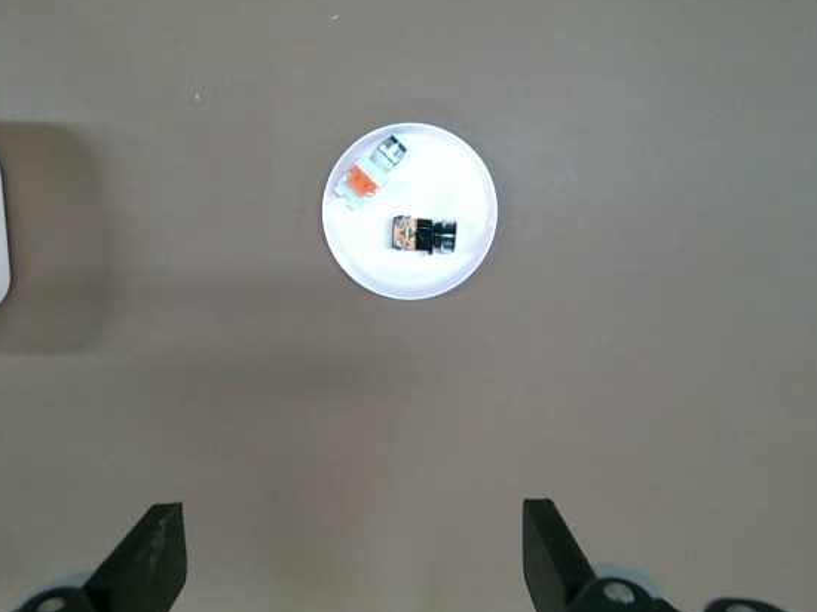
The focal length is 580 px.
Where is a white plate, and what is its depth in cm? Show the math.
Location: (410, 265)
Edges: (321, 211), (498, 211)
Apparent size = 498 - 321 = 177 px
True size ≈ 18.8 cm
Distance = focal length * true size / apparent size = 580 * 18.8 / 177 = 61.6 cm
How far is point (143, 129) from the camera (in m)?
0.62
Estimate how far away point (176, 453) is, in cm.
67.8
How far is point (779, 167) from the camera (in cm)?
60.5
